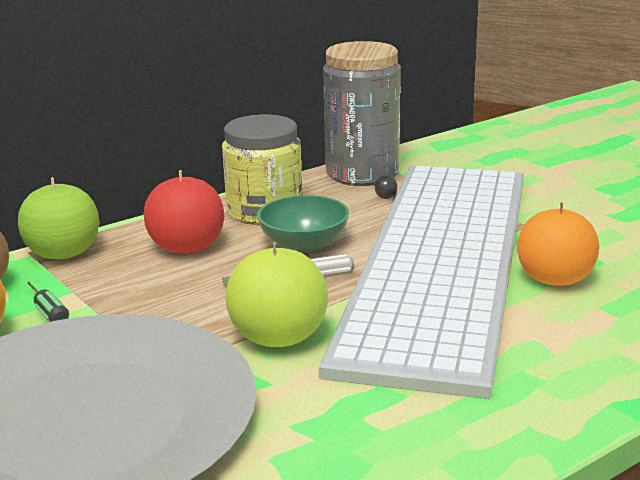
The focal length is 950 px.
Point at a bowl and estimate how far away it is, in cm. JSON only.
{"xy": [303, 219], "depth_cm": 96.5}
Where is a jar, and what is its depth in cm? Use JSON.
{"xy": [361, 112], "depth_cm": 103.3}
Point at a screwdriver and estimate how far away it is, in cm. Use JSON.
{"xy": [49, 304], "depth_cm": 80.6}
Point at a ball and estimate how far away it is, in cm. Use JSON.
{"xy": [385, 187], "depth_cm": 102.4}
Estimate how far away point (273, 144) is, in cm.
94.7
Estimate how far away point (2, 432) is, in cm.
66.5
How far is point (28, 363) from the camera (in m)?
0.737
